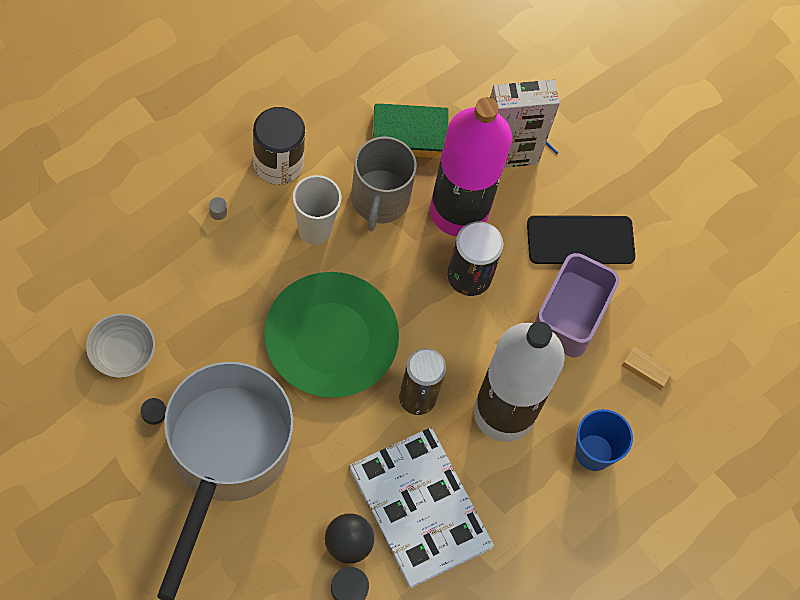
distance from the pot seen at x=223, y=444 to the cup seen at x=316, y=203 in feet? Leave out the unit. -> 1.2
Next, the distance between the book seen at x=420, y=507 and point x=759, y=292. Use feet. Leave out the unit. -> 2.0
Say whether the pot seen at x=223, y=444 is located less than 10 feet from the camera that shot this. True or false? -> true
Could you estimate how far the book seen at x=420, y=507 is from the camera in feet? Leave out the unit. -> 7.1
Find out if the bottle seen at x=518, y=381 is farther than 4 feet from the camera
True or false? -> true
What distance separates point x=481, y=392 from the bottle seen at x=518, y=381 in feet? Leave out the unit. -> 0.5
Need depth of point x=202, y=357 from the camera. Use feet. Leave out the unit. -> 7.4
